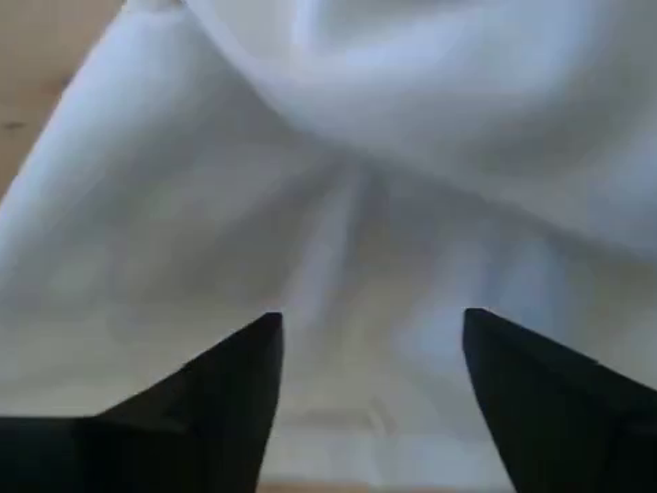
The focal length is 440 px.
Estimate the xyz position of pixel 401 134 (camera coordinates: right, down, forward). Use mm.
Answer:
(23, -35, 139)

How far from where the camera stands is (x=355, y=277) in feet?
0.547

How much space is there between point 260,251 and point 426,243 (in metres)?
0.061

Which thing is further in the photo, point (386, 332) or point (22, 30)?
point (386, 332)

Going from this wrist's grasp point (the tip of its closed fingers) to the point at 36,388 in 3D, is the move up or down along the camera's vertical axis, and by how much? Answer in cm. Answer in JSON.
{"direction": "down", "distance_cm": 3.4}

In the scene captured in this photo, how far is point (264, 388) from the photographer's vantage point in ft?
0.289

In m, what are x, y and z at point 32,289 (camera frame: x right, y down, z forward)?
(-0.100, 0.014, 0.148)

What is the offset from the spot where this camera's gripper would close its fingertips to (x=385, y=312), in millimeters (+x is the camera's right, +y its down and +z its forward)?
(13, 7, 69)

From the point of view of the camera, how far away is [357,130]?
138 millimetres

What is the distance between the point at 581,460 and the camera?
6.1 cm

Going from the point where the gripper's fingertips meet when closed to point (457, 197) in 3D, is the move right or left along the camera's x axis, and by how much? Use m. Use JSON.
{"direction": "right", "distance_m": 0.036}

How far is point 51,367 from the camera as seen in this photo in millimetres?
165

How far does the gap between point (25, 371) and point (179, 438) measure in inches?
5.74

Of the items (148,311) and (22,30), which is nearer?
(22,30)

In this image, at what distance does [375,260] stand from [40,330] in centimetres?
12.4

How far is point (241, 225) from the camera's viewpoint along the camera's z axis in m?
0.152

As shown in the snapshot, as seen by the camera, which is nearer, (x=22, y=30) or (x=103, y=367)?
(x=22, y=30)

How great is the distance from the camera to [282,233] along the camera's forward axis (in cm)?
15.7

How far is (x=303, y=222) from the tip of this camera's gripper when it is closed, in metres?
0.058

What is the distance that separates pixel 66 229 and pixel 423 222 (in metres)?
0.120

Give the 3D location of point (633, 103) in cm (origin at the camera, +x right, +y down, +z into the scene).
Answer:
(9.9, -4.7, 14.3)

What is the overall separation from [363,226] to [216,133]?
5.9 centimetres

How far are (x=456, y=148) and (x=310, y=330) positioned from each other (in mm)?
86

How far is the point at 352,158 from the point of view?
0.145 metres

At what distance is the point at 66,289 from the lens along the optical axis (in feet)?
0.499
